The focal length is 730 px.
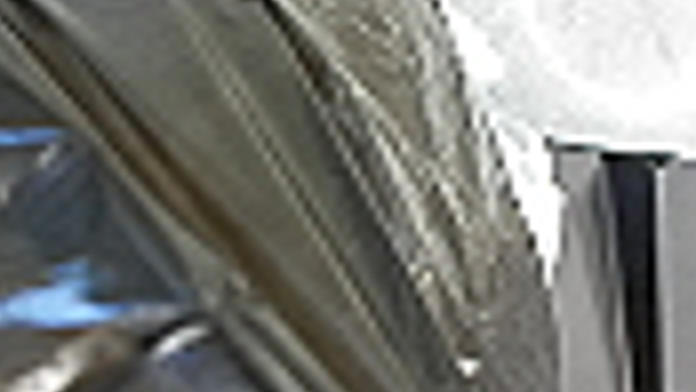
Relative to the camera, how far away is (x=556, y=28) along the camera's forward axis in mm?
906

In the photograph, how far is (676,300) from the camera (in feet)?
1.748

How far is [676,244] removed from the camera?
546 millimetres

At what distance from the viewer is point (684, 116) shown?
0.918 m

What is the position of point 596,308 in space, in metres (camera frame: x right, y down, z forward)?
(0.190, 0.086, 0.549)

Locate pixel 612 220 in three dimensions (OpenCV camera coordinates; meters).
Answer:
(0.206, 0.019, 0.563)

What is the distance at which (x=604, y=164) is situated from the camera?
0.565 metres

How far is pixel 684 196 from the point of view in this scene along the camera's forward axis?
56.0cm

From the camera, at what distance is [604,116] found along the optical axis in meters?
0.905

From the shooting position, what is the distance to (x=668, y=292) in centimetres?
53.2

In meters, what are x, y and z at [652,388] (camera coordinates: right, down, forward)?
(0.224, 0.141, 0.519)

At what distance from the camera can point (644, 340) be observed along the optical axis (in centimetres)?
53.2
